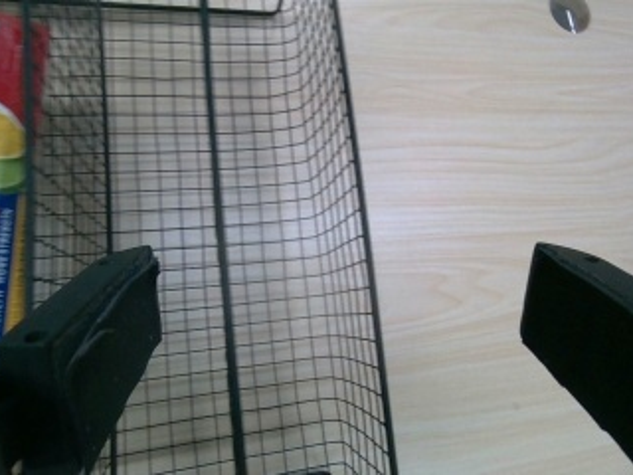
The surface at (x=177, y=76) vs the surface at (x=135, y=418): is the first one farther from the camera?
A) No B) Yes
B
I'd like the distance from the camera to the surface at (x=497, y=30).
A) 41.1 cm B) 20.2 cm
A
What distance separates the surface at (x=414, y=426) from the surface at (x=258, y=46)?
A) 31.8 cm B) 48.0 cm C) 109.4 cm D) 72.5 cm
A
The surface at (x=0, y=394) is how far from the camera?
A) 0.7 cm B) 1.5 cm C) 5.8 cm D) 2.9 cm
C
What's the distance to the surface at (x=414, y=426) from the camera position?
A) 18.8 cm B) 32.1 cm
B
